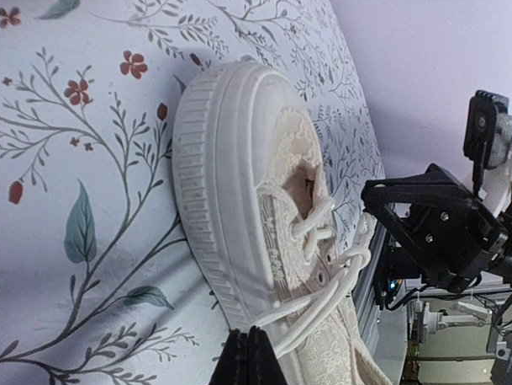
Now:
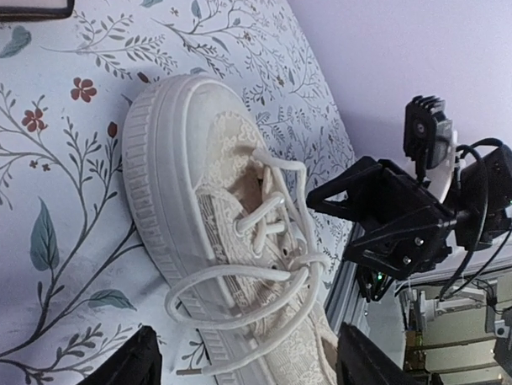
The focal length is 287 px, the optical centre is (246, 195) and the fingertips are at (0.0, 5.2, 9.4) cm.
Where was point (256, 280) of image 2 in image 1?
[305, 288]
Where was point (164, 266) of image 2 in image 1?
[209, 265]
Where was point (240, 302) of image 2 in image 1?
[287, 309]
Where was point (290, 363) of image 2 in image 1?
[326, 373]
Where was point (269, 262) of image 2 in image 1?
[316, 269]
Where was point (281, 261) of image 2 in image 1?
[325, 268]
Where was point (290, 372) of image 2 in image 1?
[324, 382]
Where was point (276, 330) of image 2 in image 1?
[317, 340]
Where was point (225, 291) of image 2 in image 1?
[273, 297]
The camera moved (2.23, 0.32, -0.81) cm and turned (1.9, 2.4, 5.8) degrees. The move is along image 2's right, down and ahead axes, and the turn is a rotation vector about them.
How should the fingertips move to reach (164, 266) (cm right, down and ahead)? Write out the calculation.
Same point in image 1: (209, 265)
Lens distortion: small
Without the rotation = (209, 265) rotated by (-1.9, -2.4, -5.8) degrees = (204, 280)
Parallax in x = 204 − 164 = 40 px
Pixels from centre = 204 − 246 = -42 px
Depth = (focal length × move right − pixels from centre × move ahead) / parallax = (287 × 2.23 − (-42) × (-0.81)) / 40 = (640.01 − 34.02) / 40 = 605.99 / 40 = 15.1 cm
Right of the camera ≈ -4.6 cm
Down from the camera ≈ 3.9 cm
Offset = (right, down, depth) − fingertips = (-4.6, 3.9, 15.1) − (0.0, 5.2, 9.4) = (-4.6, -1.3, 5.7) cm
Is that point where the fingertips would close? no
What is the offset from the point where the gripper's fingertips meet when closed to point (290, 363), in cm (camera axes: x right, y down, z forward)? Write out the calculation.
Same point in image 1: (326, 373)
Lens distortion: too large to triangulate
Depth by eye ≈ 13.4 cm
Right of the camera ≈ 2.3 cm
Down from the camera ≈ 8.9 cm
Offset = (right, down, depth) − fingertips = (2.3, 8.9, 13.4) − (0.0, 5.2, 9.4) = (2.3, 3.7, 4.0) cm
Is that point where the fingertips would close? no
